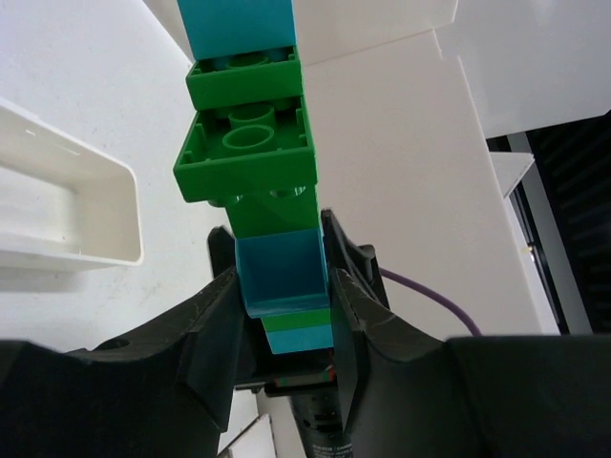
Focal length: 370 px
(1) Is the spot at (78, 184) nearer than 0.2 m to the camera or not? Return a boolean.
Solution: false
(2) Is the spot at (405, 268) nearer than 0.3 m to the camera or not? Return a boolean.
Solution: false
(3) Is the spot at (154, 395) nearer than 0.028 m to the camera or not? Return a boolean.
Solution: false
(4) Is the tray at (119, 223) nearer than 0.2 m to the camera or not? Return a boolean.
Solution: false
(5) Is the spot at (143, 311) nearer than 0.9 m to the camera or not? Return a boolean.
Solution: true
